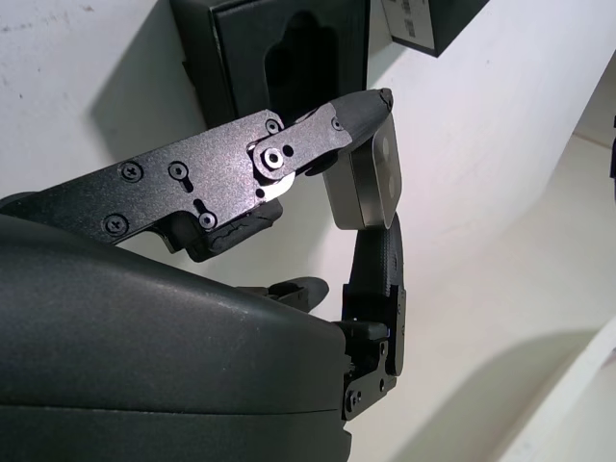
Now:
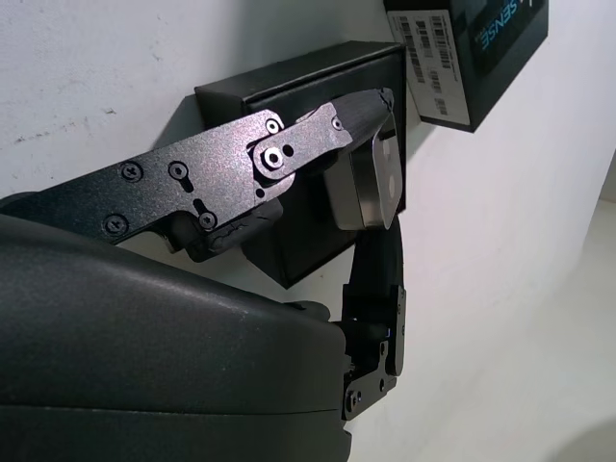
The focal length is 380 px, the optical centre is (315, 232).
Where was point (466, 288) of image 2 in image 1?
[427, 209]
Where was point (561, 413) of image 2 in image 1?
[503, 327]
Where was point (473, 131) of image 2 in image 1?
[437, 56]
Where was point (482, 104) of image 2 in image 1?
[449, 32]
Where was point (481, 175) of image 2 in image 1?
[450, 101]
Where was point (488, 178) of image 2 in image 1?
[457, 105]
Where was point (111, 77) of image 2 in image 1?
out of view
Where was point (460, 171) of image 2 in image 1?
[429, 95]
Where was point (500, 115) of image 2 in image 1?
[474, 42]
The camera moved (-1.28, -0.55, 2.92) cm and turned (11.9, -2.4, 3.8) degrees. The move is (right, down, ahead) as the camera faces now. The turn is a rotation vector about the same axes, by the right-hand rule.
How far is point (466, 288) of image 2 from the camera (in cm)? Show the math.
In image 1: (427, 209)
Lens distortion: small
Without the rotation = (427, 209) rotated by (-11.9, 2.4, -3.8) degrees = (446, 280)
Shift in x = 446 - 466 = -20 px
Pixels from centre = 446 - 315 = 131 px
Depth = (focal length * move right - pixels from centre * move ahead) / shift = (380 * (-1.28) - 131 * 2.92) / (-20) = (-486.4 - 382.52) / (-20) = -868.92 / (-20) = 43.4 cm
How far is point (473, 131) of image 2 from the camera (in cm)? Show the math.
In image 1: (437, 56)
Lens distortion: small
Without the rotation = (437, 56) rotated by (-11.9, 2.4, -3.8) degrees = (437, 135)
Shift in x = 437 - 473 = -36 px
Pixels from centre = 437 - 315 = 122 px
Depth = (focal length * move right - pixels from centre * move ahead) / shift = (380 * (-1.28) - 122 * 2.92) / (-36) = (-486.4 - 356.24) / (-36) = -842.64 / (-36) = 23.4 cm
